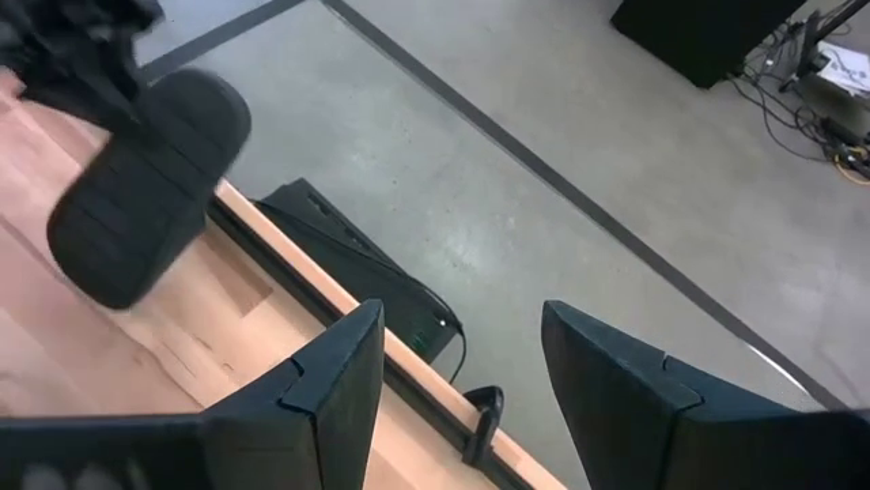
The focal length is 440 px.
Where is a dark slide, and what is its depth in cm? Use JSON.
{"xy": [128, 217], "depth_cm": 33.8}
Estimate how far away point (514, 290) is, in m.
1.491
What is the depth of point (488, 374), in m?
1.355
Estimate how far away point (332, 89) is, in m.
1.655
